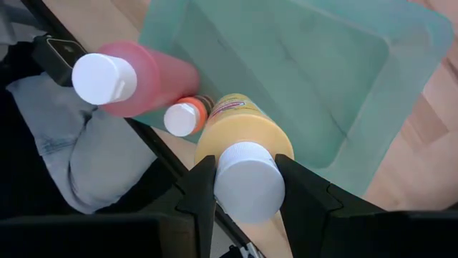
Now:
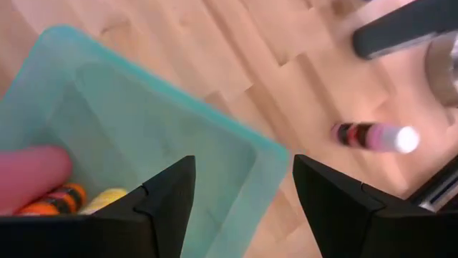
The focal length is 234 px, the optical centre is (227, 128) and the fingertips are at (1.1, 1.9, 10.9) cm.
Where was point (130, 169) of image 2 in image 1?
[253, 82]
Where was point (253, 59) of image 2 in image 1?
out of view
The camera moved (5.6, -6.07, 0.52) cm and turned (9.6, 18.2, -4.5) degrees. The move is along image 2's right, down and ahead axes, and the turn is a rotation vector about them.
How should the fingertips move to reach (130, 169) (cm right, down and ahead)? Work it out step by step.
Same point in image 1: (253, 82)
Lens distortion: small
Corrected for the turn = (253, 82) rotated by (-9.6, -18.2, 4.5) degrees = (180, 121)
Disparity in x = 180 − 130 = 50 px
Pixels from centre = 180 − 227 = -47 px
Depth = (focal length × move right − pixels from centre × move ahead) ÷ disparity = (234 × 5.6 − (-47) × 0.52) ÷ 50 = (1310.4 − (-24.44)) ÷ 50 = 1334.84 ÷ 50 = 26.7 cm
Right of the camera = (x − centre x) × depth ÷ focal length = (130 − 227) × 26.7 ÷ 234 = -11.1 cm
Down from the camera = (y − centre y) × depth ÷ focal length = (169 − 128) × 26.7 ÷ 234 = 4.7 cm
From the fingertips = (right, down, depth) − fingertips = (-11.1, 4.7, 26.7) − (1.1, 1.9, 10.9) = (-12.2, 2.8, 15.8) cm
Would the fingertips close on that exact spot? no
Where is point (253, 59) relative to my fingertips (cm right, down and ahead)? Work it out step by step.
Same point in image 1: out of view, so can't triangulate
Estimated depth ≈ 29.9 cm
Right of the camera = (x − centre x) × depth ÷ focal length = (253 − 227) × 29.9 ÷ 234 = 3.3 cm
Down from the camera = (y − centre y) × depth ÷ focal length = (59 − 128) × 29.9 ÷ 234 = -8.8 cm
From the fingertips = (right, down, depth) − fingertips = (3.3, -8.8, 29.9) − (1.1, 1.9, 10.9) = (2.2, -10.7, 19.0) cm
Would the fingertips close on that exact spot? no
